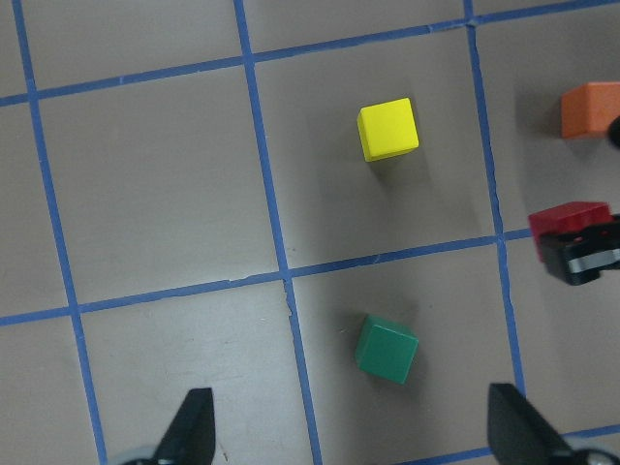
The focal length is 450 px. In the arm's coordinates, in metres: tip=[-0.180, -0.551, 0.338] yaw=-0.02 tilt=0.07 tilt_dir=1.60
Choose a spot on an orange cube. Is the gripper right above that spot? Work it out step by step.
Orange cube: at (591, 106)
Going straight down, the gripper lands at: (325, 273)
Gap right in the picture ≈ 0.265 m
Gap up in the picture ≈ 0.171 m
Picture right, in the arm's axes = (cos(yaw), sin(yaw)) = (cos(-0.02), sin(-0.02)) = (1.000, -0.020)
Picture up, in the arm's axes = (-sin(yaw), cos(yaw)) = (0.020, 1.000)
Move = gap right × picture right + gap up × picture up = 0.265 × (1.000, -0.020) + 0.171 × (0.020, 1.000) = (0.268, 0.166) m
Goal = tip + move = (-0.180, -0.551) + (0.268, 0.166) = (0.088, -0.385) m
Length of the move = √(0.268² + 0.166²) = 0.315 m
Lined up (within 0.02 m)? 0.315 ≥ 0.02, so no
